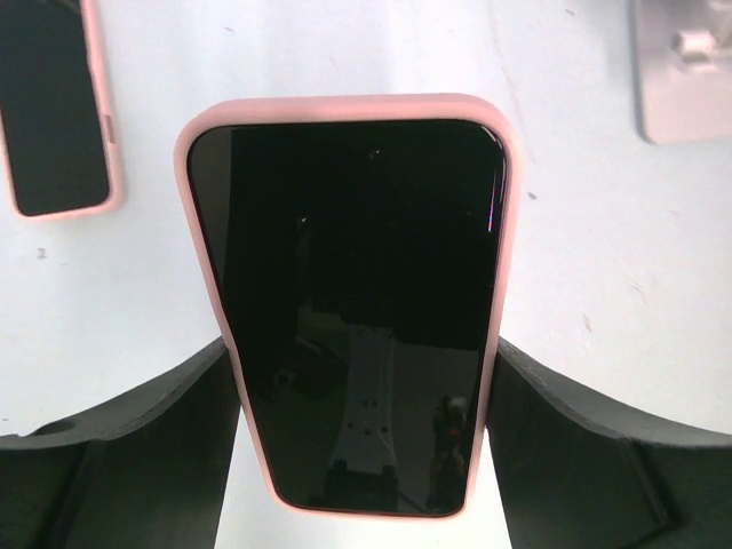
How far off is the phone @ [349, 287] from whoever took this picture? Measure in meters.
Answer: 0.106 m
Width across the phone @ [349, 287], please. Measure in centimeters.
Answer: 7.2 cm
